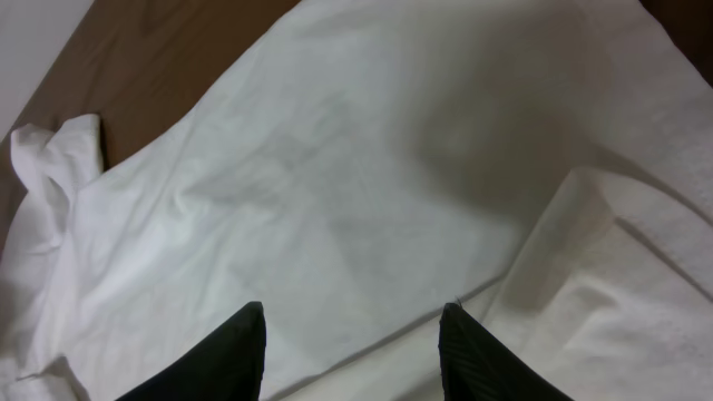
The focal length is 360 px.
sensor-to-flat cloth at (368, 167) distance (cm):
19
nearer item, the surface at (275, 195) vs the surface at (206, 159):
surface at (275, 195)
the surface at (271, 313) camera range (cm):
21
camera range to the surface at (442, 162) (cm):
17
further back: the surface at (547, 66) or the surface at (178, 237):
surface at (178, 237)
